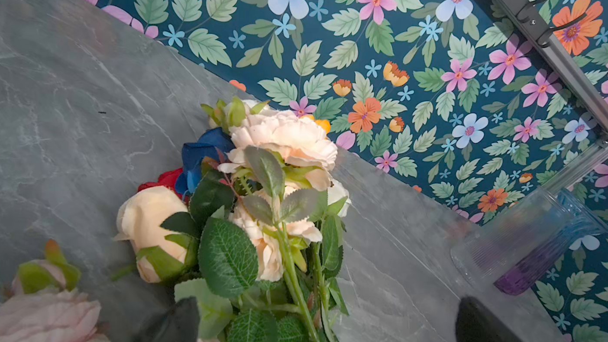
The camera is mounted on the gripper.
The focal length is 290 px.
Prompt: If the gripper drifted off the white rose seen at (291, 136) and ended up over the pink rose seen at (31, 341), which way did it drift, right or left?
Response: left

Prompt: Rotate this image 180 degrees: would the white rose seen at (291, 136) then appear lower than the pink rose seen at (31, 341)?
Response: yes

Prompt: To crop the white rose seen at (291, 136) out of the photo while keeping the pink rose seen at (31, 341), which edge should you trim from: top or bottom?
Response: top

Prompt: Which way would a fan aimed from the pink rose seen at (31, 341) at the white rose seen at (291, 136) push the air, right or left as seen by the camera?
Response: right

